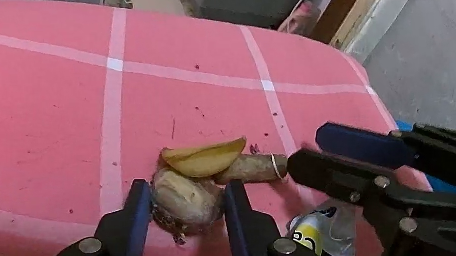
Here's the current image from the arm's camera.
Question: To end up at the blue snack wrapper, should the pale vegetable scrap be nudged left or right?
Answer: right

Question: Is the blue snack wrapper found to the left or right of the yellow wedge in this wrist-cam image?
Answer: right

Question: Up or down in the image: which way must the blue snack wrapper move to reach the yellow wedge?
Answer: up

